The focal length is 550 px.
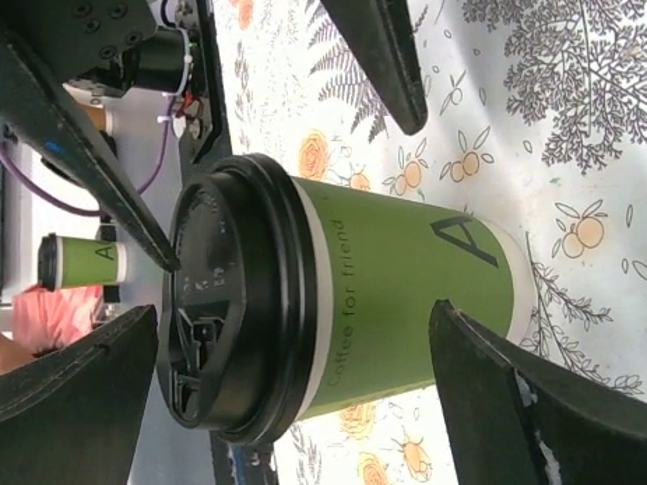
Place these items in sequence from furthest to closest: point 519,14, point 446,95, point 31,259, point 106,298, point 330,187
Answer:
point 31,259 → point 106,298 → point 446,95 → point 519,14 → point 330,187

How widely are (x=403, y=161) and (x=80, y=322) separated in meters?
0.919

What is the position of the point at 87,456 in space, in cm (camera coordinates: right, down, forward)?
(-4.4, 4.0, 9.9)

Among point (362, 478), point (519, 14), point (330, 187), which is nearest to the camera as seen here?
point (330, 187)

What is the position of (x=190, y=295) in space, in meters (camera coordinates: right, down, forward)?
(-0.044, 0.018, 0.179)

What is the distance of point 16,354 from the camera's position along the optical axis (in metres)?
1.035

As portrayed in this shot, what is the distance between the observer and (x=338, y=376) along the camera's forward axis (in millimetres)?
151

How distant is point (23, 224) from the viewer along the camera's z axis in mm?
2239

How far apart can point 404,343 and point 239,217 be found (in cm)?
6.2

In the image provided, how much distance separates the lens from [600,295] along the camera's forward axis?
7.19 inches

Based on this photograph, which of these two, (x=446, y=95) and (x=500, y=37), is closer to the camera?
(x=500, y=37)

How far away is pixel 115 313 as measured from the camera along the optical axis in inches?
35.08

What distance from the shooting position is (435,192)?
251 mm

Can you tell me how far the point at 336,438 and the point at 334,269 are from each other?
0.199 meters

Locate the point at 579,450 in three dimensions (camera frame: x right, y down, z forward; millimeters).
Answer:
(34, 27, 73)

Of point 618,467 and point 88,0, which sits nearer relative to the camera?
point 618,467

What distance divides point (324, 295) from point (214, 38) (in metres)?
0.438

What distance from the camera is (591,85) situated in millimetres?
187

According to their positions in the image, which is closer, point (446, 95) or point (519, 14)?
point (519, 14)

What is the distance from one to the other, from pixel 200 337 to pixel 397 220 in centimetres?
7.2

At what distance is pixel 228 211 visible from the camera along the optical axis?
148 millimetres

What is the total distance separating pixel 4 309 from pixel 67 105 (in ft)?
3.847

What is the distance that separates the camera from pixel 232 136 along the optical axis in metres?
0.461
